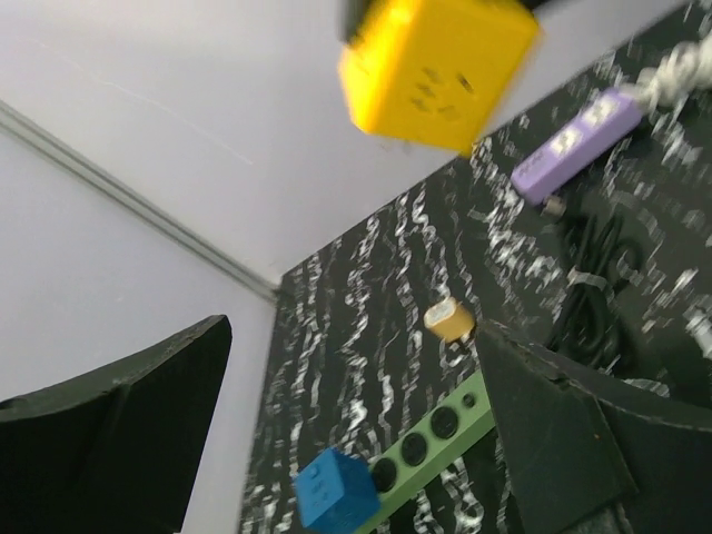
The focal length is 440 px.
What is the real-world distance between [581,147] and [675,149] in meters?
0.097

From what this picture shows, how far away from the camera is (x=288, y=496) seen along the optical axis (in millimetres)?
596

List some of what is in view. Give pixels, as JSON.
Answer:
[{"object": "black cable", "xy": [590, 278]}]

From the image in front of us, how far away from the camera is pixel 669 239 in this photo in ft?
1.409

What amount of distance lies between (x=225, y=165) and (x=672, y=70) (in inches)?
26.37

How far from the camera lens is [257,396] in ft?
2.594

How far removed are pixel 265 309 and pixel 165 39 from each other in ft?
1.828

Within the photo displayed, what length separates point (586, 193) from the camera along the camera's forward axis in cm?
53.3

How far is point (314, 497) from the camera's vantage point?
44.3 centimetres

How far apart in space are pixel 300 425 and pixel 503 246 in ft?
1.312

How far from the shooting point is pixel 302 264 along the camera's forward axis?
3.144 feet

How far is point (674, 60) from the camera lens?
48.9 cm

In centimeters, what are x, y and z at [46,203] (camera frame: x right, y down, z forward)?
(-51.1, -11.2, 70.3)

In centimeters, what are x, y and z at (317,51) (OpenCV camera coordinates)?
(-6.0, -32.9, 64.6)

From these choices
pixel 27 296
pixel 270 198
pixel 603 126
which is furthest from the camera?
pixel 270 198

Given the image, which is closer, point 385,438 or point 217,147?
point 385,438

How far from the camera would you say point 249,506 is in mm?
641

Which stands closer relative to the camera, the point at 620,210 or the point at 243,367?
the point at 620,210
